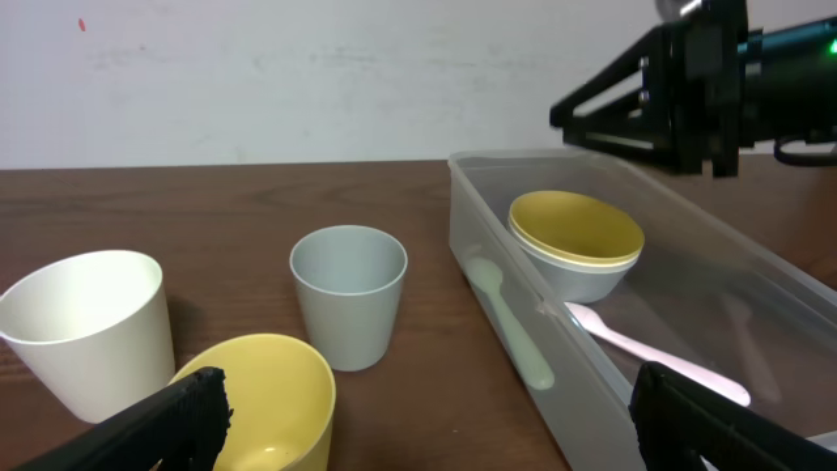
### I want to touch the yellow cup at 280,387. How should I move, in my own frame in meters? Number only. Count right and up and forward as positive.
-0.077, -0.104, 0.101

### Side of the white cup at 97,280 with respect to the end effector: left or right?
left

### how far is the yellow bowl at 570,224 off the gripper centerline, left or right in meters? Number only. Count right as positive.
0.148

### From the wrist camera, does the container at 713,301 show up left or right of the gripper?
right

